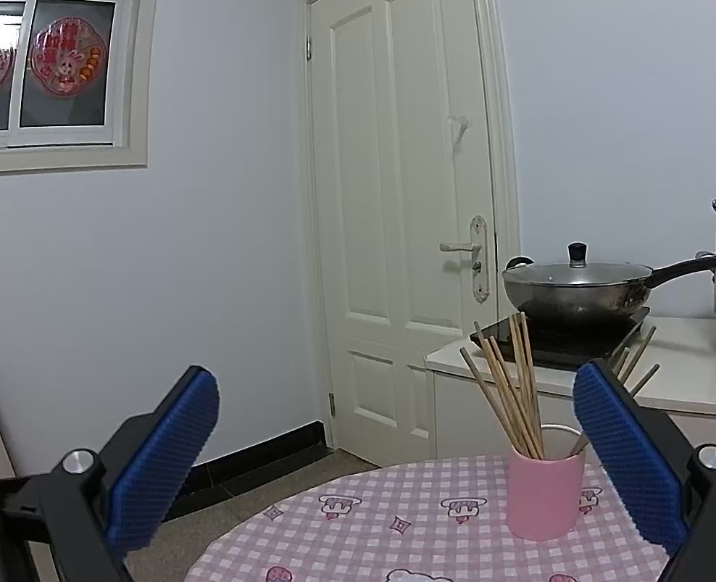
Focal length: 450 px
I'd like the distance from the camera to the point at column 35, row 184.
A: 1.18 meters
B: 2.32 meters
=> A
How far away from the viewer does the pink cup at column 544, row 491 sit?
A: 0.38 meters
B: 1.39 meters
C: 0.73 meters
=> A
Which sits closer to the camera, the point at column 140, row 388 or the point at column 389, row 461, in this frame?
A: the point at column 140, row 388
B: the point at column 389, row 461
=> A
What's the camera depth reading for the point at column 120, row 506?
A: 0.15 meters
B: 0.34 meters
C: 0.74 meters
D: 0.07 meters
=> D
